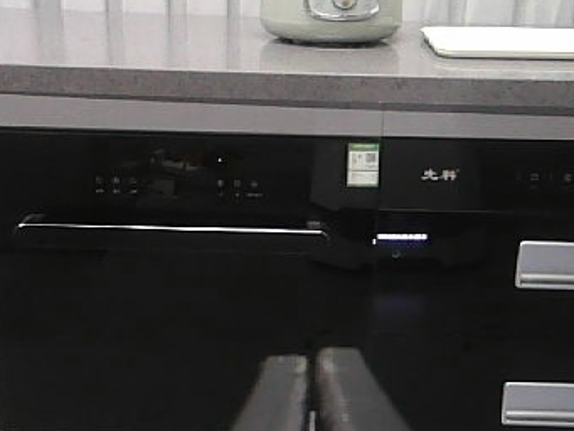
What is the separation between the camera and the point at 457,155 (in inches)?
46.47

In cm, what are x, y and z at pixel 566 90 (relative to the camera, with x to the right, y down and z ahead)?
(38.0, -17.1, 112.6)

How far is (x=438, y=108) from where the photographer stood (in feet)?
3.78

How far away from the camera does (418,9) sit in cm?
172.5

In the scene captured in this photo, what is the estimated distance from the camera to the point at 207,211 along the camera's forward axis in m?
1.22

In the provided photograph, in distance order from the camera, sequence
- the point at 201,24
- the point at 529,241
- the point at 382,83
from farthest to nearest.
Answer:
1. the point at 201,24
2. the point at 529,241
3. the point at 382,83

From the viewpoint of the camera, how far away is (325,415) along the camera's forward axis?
0.327ft

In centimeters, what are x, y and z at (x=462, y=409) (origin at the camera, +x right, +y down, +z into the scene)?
(27.8, 30.8, 132.7)

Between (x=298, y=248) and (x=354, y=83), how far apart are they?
253 millimetres

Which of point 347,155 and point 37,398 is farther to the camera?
point 37,398

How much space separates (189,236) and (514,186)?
474 millimetres

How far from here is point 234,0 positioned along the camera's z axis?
5.709ft

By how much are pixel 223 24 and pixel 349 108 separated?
1.675 ft

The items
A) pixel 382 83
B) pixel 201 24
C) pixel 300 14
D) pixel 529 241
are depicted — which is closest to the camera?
pixel 382 83

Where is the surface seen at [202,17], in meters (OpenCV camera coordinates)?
(-0.169, -0.399, 1.679)

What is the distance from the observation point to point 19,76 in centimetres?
108.8

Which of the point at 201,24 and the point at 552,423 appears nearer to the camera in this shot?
the point at 552,423

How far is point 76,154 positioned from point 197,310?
0.30 metres

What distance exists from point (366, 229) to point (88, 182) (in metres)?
0.41

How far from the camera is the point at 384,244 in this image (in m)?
1.23

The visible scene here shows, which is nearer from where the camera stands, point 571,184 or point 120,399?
point 571,184

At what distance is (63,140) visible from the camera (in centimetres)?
111.5

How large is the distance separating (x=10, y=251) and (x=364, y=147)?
51.7 cm
